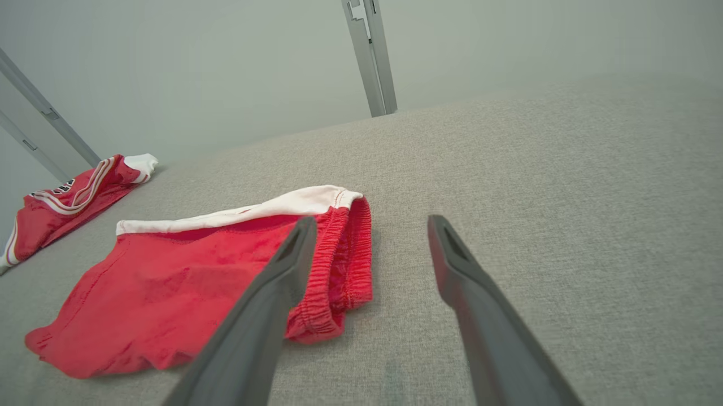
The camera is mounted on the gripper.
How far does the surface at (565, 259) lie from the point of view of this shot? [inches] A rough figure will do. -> Approximately 7 inches
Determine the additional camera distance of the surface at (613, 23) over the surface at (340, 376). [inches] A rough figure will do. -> Approximately 13 inches
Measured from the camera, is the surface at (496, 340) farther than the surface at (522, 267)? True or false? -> False
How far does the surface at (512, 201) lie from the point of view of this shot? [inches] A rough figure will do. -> Approximately 9 inches
